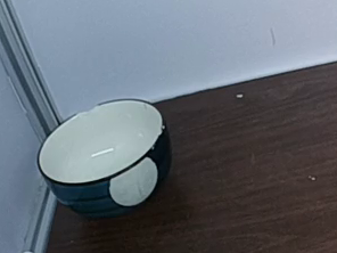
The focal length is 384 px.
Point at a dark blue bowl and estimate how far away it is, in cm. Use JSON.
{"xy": [106, 157], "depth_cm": 34.5}
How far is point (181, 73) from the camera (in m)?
0.486
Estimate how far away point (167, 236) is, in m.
0.291
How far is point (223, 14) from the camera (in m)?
0.448
